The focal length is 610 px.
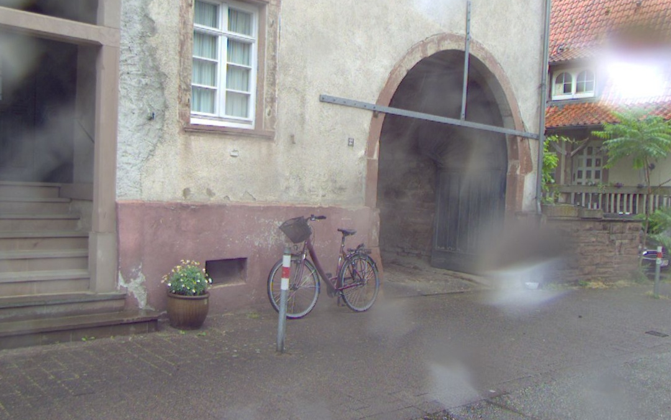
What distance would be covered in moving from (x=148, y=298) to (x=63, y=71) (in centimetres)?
313

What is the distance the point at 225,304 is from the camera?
6887 mm

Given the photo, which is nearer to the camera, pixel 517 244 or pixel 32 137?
pixel 32 137

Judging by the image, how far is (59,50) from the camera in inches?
284

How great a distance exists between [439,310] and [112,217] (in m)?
4.27

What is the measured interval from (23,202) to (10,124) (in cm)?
102

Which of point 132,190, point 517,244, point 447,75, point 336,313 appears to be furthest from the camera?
point 447,75

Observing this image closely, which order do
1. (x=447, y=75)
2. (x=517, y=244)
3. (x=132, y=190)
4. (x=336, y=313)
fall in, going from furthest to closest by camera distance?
(x=447, y=75) > (x=517, y=244) > (x=336, y=313) > (x=132, y=190)

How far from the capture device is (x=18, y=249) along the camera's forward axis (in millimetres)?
5789

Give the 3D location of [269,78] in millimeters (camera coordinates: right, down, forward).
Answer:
(-801, -1507, 7288)

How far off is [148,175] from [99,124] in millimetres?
717

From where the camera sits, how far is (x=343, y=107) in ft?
27.0

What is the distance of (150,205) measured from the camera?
6.23 m

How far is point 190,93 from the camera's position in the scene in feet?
22.3

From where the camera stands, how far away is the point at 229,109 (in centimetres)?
728

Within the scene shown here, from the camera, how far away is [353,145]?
842 cm

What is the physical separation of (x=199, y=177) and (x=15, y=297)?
2.26 meters

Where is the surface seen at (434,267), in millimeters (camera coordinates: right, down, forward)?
(1864, 1057, 12142)

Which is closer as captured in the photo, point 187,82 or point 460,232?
point 187,82

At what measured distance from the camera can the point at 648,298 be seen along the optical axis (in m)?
10.6

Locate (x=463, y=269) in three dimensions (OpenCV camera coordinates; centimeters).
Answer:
(236, 106, 1192)

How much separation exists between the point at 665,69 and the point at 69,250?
65.7 ft

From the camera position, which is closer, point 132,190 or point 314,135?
point 132,190
